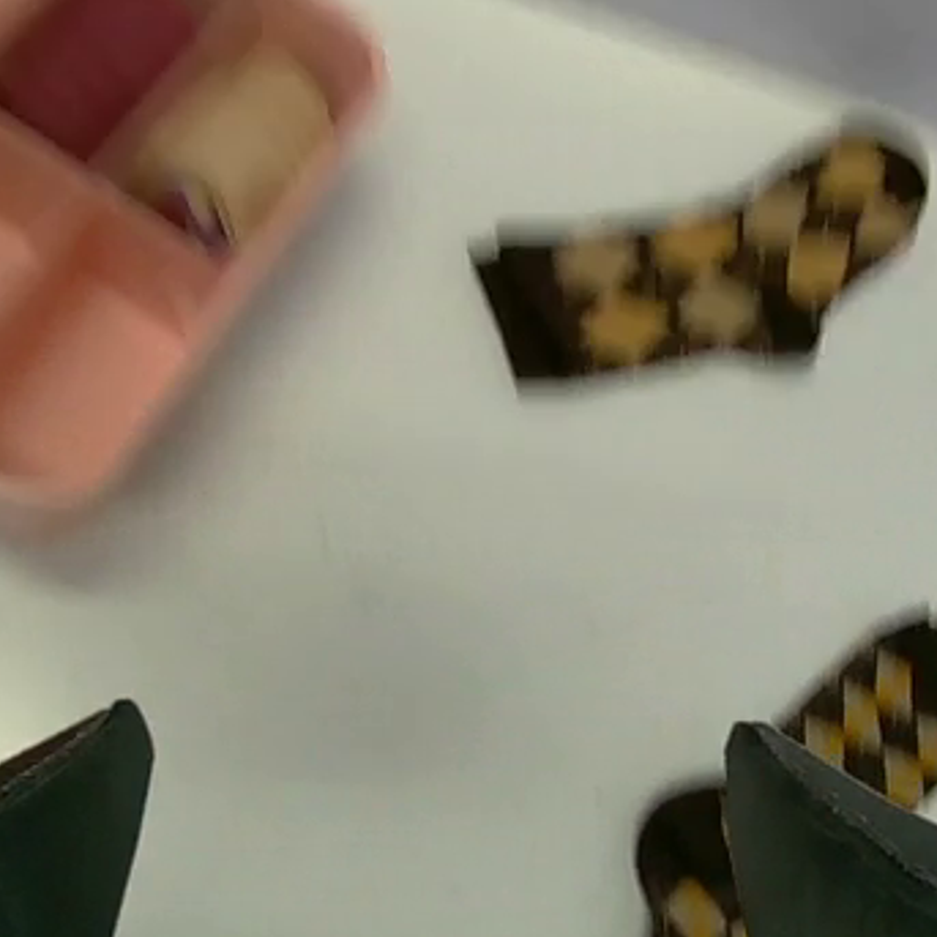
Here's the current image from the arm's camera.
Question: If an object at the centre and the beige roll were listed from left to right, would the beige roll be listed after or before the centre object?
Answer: before

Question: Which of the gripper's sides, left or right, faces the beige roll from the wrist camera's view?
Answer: left

